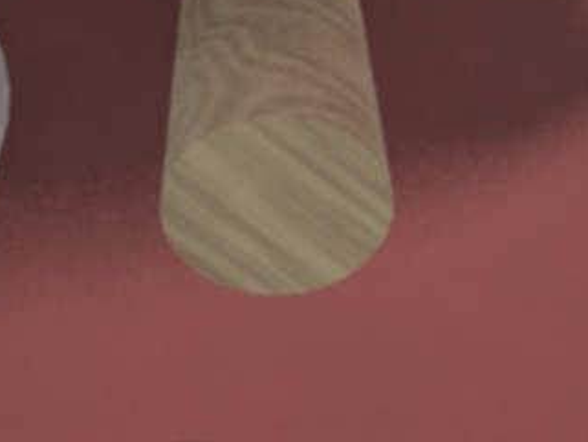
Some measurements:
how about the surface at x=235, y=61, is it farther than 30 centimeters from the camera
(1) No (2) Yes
1
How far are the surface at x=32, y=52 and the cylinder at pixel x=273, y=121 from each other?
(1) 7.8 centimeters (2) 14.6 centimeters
1
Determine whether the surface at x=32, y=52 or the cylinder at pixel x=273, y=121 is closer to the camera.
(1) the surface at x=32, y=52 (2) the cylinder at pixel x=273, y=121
2
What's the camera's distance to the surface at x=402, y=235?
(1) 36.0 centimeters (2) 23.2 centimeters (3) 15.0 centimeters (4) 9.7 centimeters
2
